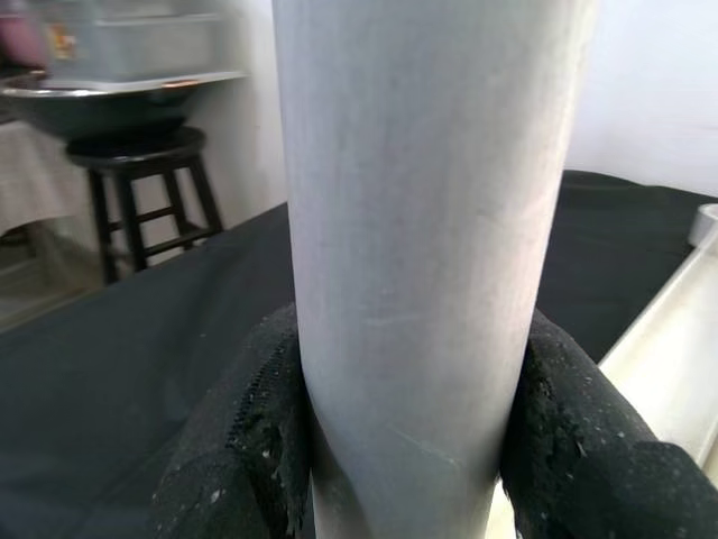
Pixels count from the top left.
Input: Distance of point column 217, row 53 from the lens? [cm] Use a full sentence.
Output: Point column 217, row 53 has a depth from the camera of 88 cm.
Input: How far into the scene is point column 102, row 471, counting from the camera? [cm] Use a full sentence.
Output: Looking through the camera, point column 102, row 471 is about 23 cm away.
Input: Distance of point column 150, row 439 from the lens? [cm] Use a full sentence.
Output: Point column 150, row 439 sits 24 cm from the camera.
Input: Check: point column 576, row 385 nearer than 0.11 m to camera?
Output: Yep.
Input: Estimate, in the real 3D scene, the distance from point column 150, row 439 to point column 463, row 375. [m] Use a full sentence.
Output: The real-world distance between point column 150, row 439 and point column 463, row 375 is approximately 0.24 m.
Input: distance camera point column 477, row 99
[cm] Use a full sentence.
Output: Point column 477, row 99 is at a depth of 5 cm.
